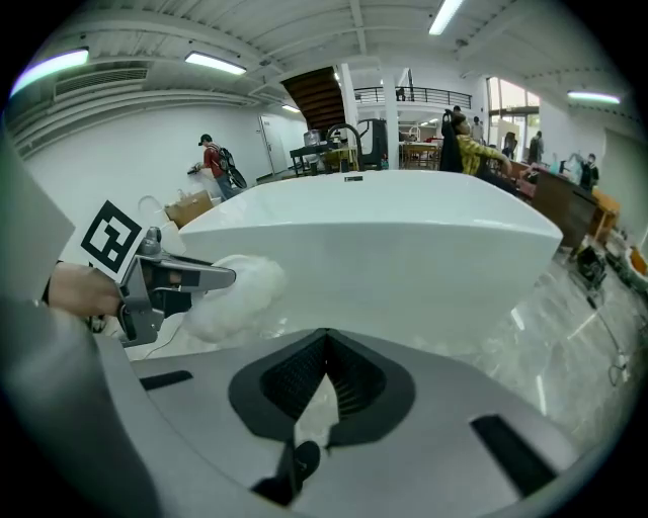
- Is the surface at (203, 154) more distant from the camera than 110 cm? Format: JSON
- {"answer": true}
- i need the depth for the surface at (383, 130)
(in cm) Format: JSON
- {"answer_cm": 255.7}
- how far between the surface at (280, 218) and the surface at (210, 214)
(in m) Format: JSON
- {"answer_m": 0.474}
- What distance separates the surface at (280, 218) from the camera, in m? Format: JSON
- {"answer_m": 1.049}
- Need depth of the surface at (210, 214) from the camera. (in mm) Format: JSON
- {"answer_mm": 680}
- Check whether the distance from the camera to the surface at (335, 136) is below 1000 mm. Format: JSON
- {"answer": false}
